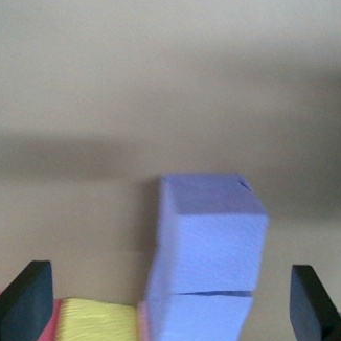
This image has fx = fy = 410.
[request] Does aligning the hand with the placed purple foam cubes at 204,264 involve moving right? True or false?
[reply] true
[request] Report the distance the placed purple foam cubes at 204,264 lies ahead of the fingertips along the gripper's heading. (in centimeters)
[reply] I'd say 9 centimeters.
